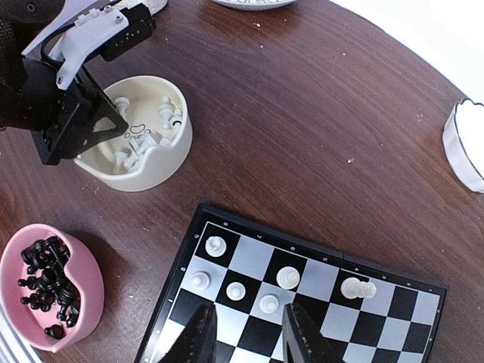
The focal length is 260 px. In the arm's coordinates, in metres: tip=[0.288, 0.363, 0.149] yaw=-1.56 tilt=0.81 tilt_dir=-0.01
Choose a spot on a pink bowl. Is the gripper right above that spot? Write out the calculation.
Pink bowl: pixel (81, 270)
Going straight down, the gripper lands at: (247, 298)
Error right in the image ≈ -0.145 m
Error up in the image ≈ 0.016 m
Image right, in the arm's axes = (cos(yaw), sin(yaw)) = (cos(-1.56), sin(-1.56)) = (0.011, -1.000)
Image up, in the arm's axes = (-sin(yaw), cos(yaw)) = (1.000, 0.011)
Move = error right × image right + error up × image up = -0.145 × (0.011, -1.000) + 0.016 × (1.000, 0.011) = (0.014, 0.145) m
Target = tip + move = (0.288, 0.363) + (0.014, 0.145) = (0.302, 0.508) m
Distance to move = √(0.014² + 0.145²) = 0.146 m
Lined up (within 0.02 m)? 0.146 ≥ 0.02, so no
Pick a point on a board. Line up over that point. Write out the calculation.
Board: pixel (389, 328)
Going straight down, the gripper lands at: (247, 298)
Error right in the image ≈ 0.134 m
Error up in the image ≈ -0.044 m
Image right, in the arm's axes = (cos(yaw), sin(yaw)) = (cos(-1.56), sin(-1.56)) = (0.011, -1.000)
Image up, in the arm's axes = (-sin(yaw), cos(yaw)) = (1.000, 0.011)
Move = error right × image right + error up × image up = 0.134 × (0.011, -1.000) + (-0.044) × (1.000, 0.011) = (-0.043, -0.134) m
Target = tip + move = (0.288, 0.363) + (-0.043, -0.134) = (0.245, 0.229) m
Distance to move = √((-0.043)² + (-0.134)²) = 0.141 m
Already lined up (within 0.02 m)? 0.141 ≥ 0.02, so no
